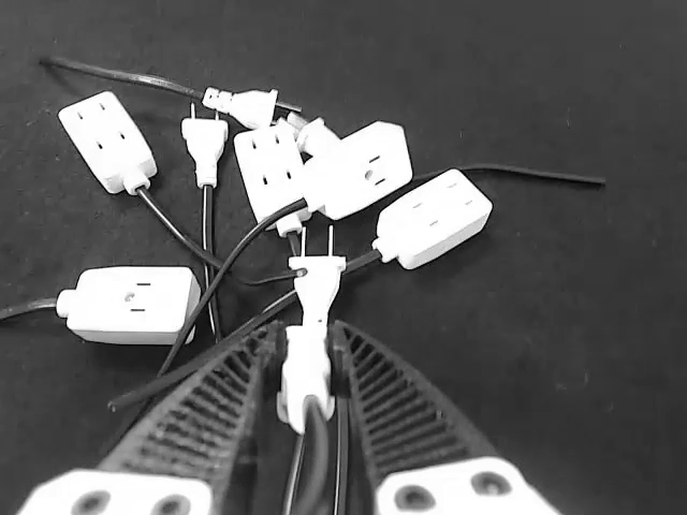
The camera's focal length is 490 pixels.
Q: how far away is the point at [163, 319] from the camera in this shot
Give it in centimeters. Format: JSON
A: {"value_cm": 20.0}
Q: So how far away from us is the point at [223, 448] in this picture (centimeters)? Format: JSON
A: {"value_cm": 8.4}
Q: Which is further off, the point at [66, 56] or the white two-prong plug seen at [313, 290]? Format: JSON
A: {"value": "point at [66, 56]"}
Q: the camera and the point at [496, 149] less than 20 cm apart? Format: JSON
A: {"value": false}
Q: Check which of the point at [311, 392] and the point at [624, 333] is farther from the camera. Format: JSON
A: {"value": "point at [624, 333]"}
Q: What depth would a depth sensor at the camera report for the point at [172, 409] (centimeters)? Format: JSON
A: {"value_cm": 9.2}
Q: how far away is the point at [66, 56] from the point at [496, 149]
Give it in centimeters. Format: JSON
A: {"value_cm": 26.4}
